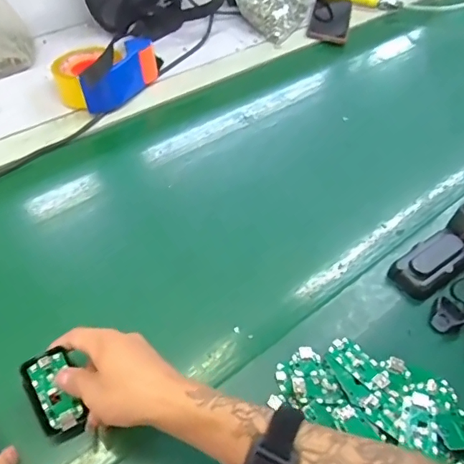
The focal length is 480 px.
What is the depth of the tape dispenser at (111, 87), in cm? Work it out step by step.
Opposite edges: (56, 89), (158, 64)
Physical size ~ 15.9 cm
Apparent size = sqrt((158 - 56)**2 + (89 - 64)**2) = 105 px
Depth = focal length * physical size / apparent size = 480 * 15.9 / 105 = 72.7 cm
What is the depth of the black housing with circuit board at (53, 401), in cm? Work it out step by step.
Opposite edges: (39, 355), (75, 436)
Physical size ~ 8.0 cm
Apparent size = sqrt((75 - 39)**2 + (436 - 355)**2) = 89 px
Depth = focal length * physical size / apparent size = 480 * 8.0 / 89 = 43.1 cm
